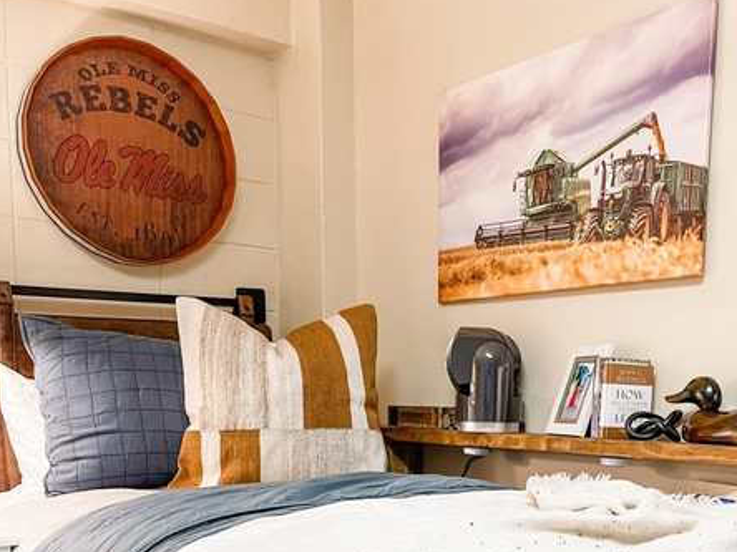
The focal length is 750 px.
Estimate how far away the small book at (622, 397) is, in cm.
161.1
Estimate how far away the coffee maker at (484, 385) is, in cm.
185.1
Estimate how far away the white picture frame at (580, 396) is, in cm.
173.0
